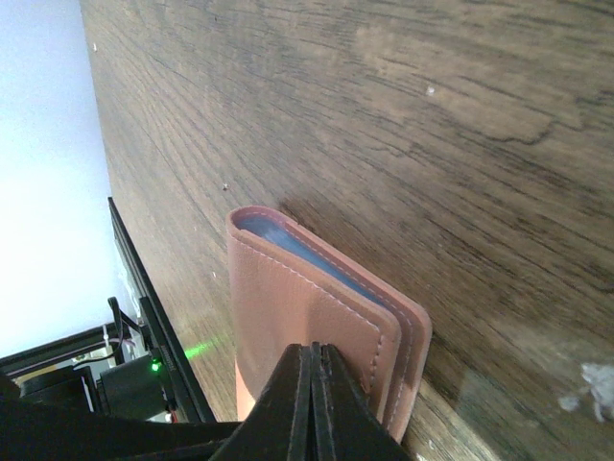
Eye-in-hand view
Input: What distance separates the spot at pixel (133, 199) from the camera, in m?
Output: Around 0.374 m.
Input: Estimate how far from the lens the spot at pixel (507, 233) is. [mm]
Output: Approximately 64 mm.
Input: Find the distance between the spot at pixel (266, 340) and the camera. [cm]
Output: About 11.8 cm.
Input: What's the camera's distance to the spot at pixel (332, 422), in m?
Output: Close to 0.060 m.
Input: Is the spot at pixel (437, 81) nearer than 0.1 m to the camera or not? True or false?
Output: True
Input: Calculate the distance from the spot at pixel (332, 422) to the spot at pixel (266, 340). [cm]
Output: Looks like 6.0 cm.
